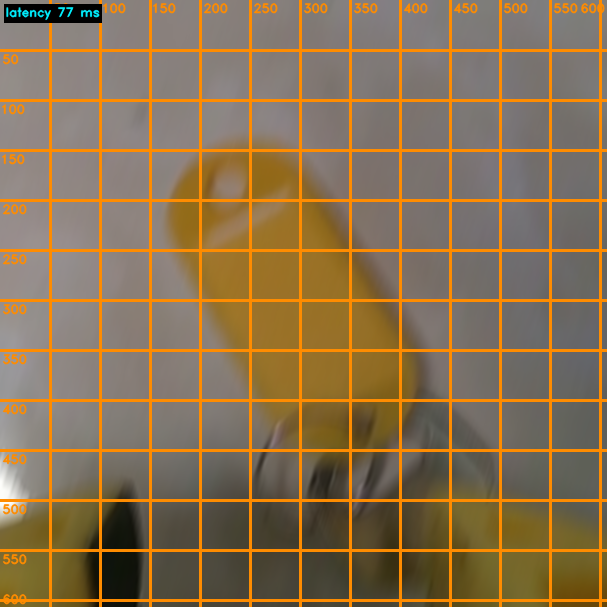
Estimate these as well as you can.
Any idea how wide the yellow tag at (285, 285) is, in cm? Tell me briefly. About 2.3 cm.
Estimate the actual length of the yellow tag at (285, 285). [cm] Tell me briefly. That's around 4.9 cm.
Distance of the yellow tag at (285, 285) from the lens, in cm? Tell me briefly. Estimated at 10.9 cm.
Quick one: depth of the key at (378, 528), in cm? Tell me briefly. About 10.8 cm from the camera.
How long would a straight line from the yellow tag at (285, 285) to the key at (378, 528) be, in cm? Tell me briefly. The distance is about 3.6 cm.
